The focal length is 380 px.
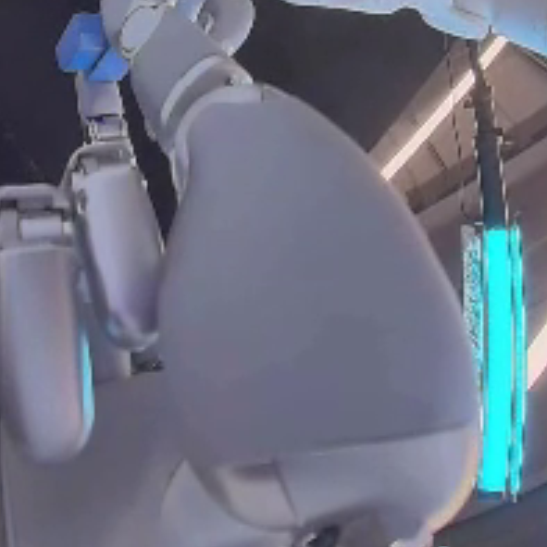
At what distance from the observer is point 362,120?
4.490 feet

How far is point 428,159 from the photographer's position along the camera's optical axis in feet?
11.011

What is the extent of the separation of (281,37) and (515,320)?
907mm

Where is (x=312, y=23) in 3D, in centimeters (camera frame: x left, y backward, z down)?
(-14.9, -110.4, -63.8)

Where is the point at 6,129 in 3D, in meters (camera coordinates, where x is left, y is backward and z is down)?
(0.670, -0.748, -0.264)

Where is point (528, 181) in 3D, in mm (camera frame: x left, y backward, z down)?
(-2012, -2594, -436)

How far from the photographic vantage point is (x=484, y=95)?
0.643 m

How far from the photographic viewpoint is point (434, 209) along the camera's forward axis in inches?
123.39

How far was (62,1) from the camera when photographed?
0.689 m

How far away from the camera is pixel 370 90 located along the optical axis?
1.329 m

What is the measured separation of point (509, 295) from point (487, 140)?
0.230 m

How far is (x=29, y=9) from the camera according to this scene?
2.154 ft

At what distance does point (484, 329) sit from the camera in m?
0.634

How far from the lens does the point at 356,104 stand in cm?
132.5
